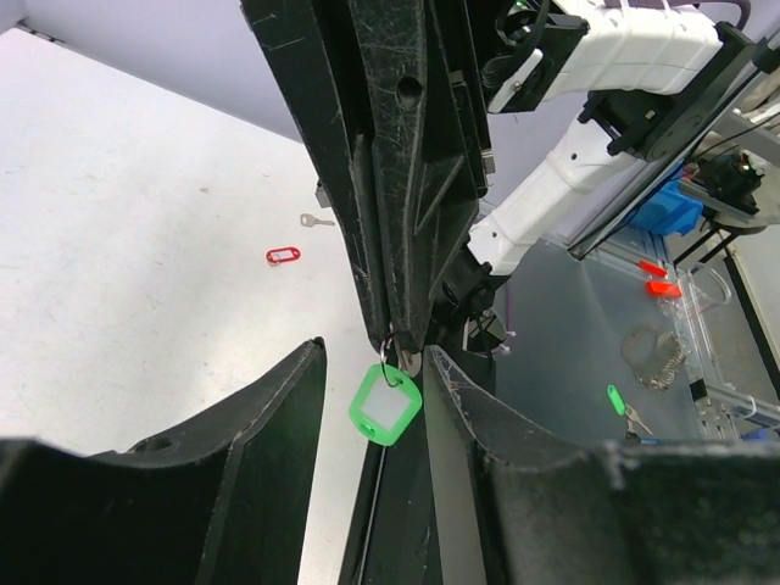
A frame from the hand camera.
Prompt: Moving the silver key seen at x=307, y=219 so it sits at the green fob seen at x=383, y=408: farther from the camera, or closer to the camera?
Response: closer

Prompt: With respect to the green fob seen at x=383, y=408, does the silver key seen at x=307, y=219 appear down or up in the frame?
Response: up

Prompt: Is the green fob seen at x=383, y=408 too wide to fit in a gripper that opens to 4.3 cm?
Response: no

